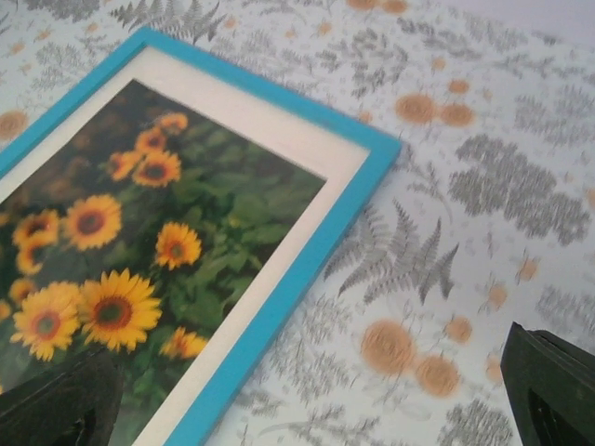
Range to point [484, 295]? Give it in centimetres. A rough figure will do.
The depth is 32 centimetres.
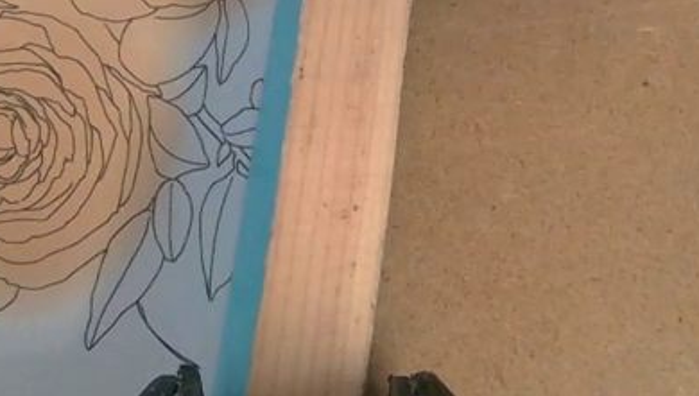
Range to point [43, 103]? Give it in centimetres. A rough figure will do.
The depth is 10 centimetres.
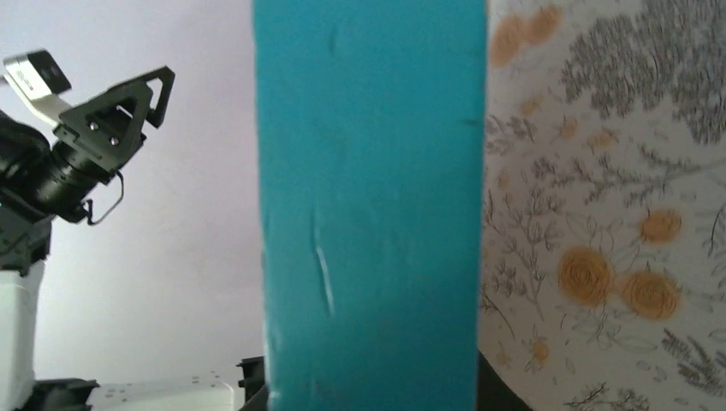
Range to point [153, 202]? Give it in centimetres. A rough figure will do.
The depth is 73 centimetres.
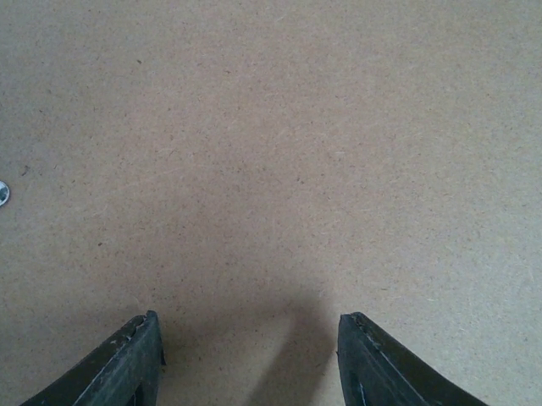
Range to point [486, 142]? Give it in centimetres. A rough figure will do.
The depth is 14 centimetres.
